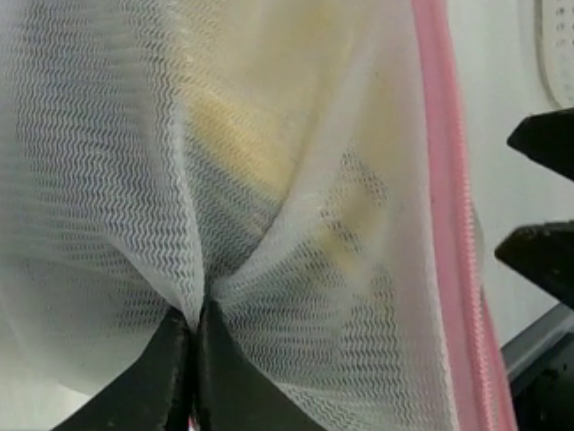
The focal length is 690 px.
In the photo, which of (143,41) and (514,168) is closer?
(143,41)

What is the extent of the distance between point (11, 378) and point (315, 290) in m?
0.11

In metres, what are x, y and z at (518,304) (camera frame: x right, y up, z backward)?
(0.163, -0.064, -0.515)

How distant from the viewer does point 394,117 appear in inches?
5.59

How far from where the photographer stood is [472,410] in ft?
0.41

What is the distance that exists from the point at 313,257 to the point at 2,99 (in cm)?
7.0

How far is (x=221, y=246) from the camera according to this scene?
134 millimetres

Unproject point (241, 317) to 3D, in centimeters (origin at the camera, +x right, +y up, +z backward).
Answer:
(-0.9, -2.0, -13.4)

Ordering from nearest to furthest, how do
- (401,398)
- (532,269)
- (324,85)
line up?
(401,398), (324,85), (532,269)

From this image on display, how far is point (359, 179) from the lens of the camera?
0.14m

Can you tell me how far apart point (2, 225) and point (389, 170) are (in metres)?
0.08

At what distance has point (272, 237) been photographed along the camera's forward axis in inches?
5.27

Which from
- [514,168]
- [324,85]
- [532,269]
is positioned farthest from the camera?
[514,168]

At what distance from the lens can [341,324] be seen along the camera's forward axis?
131 mm

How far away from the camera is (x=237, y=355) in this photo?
0.363ft

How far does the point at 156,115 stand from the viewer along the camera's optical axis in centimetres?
12.9

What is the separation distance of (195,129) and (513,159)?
1.359 feet

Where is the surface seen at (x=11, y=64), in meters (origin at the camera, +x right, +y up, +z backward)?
(-0.056, 0.031, -0.135)

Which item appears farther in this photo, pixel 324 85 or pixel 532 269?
pixel 532 269

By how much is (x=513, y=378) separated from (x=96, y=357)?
409mm

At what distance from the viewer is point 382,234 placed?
0.13 meters
